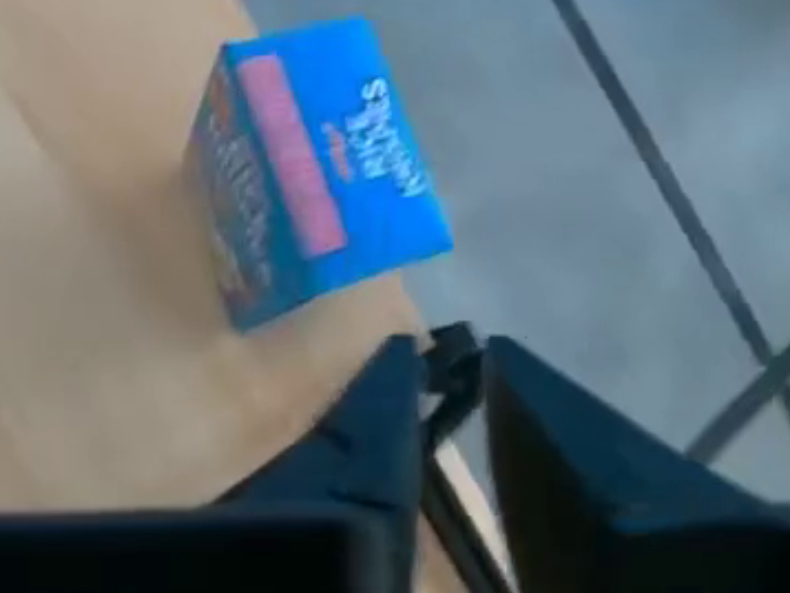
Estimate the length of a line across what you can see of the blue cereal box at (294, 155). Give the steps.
Real size ≈ 7.5 cm
Edges: (251, 41), (344, 285)
Apparent size = √((344 − 251)² + (285 − 41)²) = 261 px
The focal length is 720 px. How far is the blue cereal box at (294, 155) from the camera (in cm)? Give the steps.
Depth = focal length × real size ÷ apparent size = 720 × 7.5 ÷ 261 = 20.7 cm
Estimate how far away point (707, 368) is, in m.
1.75
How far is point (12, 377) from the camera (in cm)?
25.3
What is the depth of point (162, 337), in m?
0.28
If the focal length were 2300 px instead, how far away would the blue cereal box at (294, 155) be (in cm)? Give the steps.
Depth = focal length × real size ÷ apparent size = 2300 × 7.5 ÷ 261 = 66.1 cm
